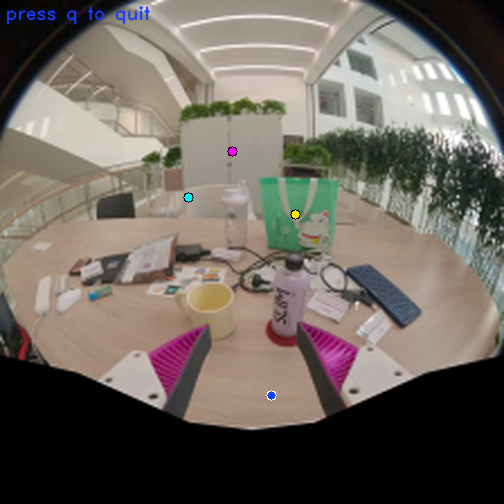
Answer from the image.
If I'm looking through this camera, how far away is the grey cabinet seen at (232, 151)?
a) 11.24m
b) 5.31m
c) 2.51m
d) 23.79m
c) 2.51m
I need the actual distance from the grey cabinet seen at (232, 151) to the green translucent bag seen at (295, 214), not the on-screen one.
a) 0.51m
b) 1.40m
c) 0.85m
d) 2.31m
d) 2.31m
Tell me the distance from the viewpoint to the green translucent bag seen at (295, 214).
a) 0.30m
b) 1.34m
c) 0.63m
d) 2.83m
c) 0.63m
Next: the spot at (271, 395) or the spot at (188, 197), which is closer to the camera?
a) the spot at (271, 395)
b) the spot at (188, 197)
a) the spot at (271, 395)
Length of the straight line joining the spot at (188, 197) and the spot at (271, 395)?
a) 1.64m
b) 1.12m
b) 1.12m
